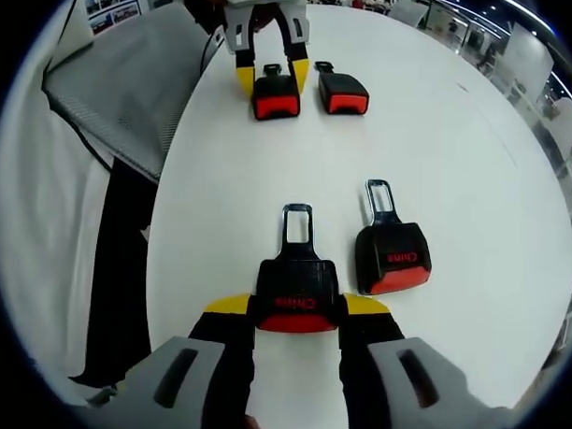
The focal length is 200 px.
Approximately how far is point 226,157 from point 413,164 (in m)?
0.20

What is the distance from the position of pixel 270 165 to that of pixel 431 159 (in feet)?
0.61

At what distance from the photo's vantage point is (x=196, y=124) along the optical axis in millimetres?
211

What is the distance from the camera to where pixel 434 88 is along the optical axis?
26.1cm

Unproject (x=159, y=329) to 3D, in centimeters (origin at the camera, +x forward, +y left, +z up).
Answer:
(11.2, 9.9, -9.0)

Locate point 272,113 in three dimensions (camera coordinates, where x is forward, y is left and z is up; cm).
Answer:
(19.5, 1.5, 11.0)

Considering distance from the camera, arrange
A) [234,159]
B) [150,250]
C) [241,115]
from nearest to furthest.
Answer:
[150,250], [234,159], [241,115]

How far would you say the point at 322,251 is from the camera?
0.14 m

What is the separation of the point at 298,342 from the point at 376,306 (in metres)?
0.06

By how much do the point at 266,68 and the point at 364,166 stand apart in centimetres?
22.2

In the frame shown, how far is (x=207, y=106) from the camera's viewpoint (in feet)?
0.75

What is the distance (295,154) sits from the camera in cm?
18.2

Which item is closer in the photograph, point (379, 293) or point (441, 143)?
point (379, 293)

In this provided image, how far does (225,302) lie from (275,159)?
132 mm

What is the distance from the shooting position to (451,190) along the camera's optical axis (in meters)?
0.16

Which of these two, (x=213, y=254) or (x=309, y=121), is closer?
(x=213, y=254)

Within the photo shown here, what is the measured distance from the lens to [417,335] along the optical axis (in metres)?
0.11

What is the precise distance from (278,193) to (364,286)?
98 mm

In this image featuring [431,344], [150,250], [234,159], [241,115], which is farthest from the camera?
[241,115]

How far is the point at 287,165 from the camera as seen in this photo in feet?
0.58

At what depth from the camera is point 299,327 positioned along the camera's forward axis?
100mm

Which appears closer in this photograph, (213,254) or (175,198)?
(213,254)

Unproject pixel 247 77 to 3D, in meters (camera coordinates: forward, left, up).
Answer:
(0.186, 0.045, 0.159)
